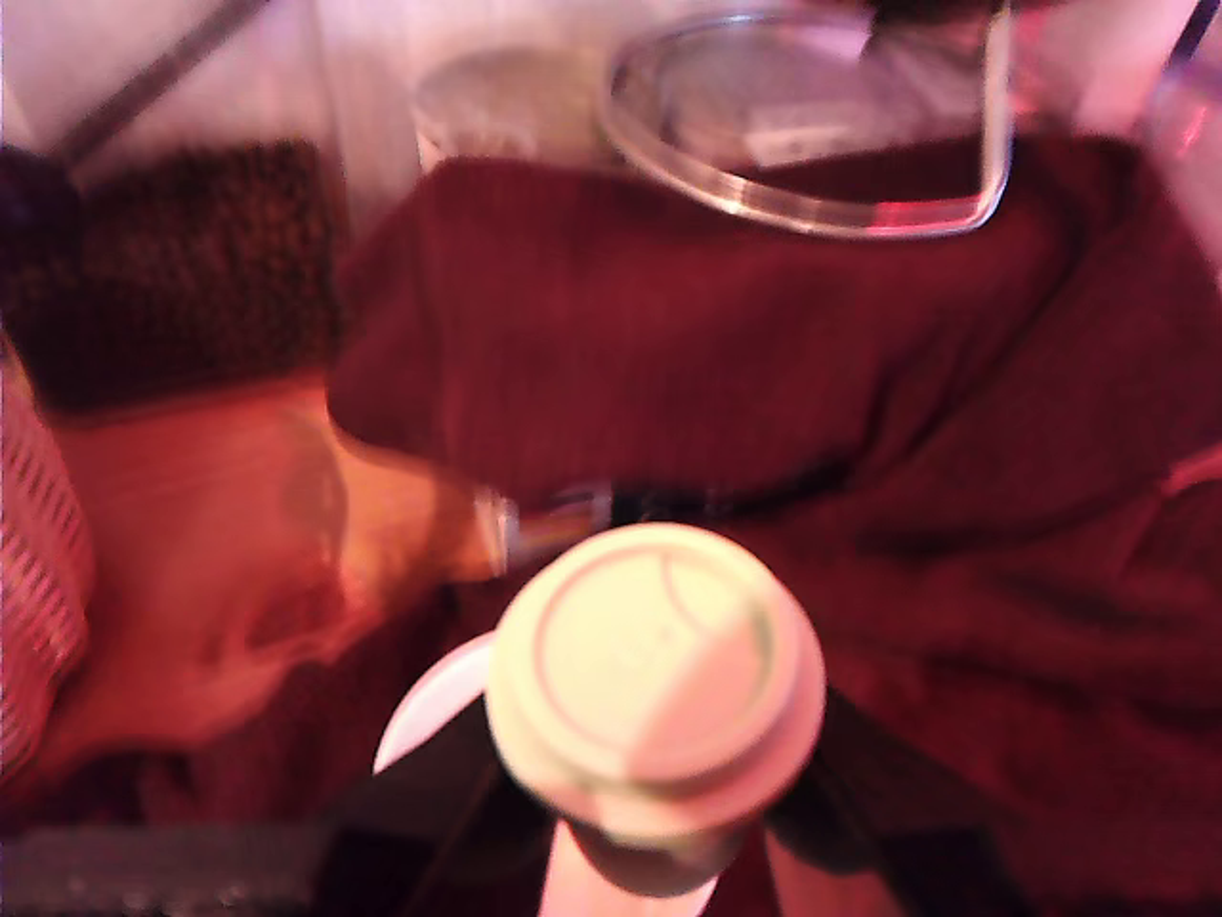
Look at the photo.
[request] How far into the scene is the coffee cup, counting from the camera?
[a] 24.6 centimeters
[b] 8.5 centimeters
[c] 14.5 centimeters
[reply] b
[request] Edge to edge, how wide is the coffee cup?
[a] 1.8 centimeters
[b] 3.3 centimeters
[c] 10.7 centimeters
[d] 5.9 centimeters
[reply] b
